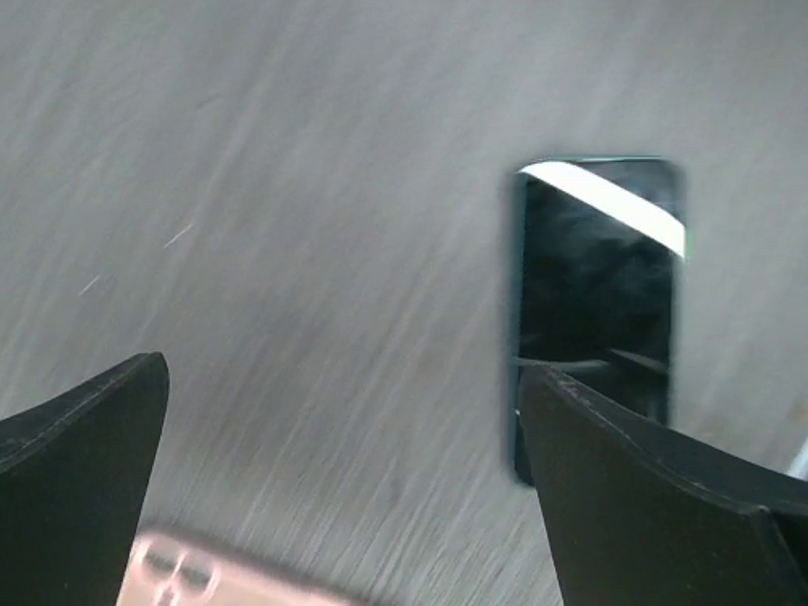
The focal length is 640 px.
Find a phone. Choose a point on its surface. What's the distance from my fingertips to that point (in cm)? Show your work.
Where the fingertips would meet: pixel (340, 384), depth ≈ 14.9 cm
Phone: pixel (599, 219), depth ≈ 27.4 cm
Forward = object depth - fingertip depth = 27.4 - 14.9 = 12.5 cm
Right of the fingertips ≈ 11.0 cm
Down from the fingertips ≈ -5.6 cm
Distance = sqrt(forward^2 + right^2 + down^2) = sqrt(12.5^2 + 11.0^2 + (-5.6)^2) = 17.6 cm
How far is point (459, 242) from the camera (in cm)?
28.2
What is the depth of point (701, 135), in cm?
27.2
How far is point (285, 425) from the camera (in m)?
0.294
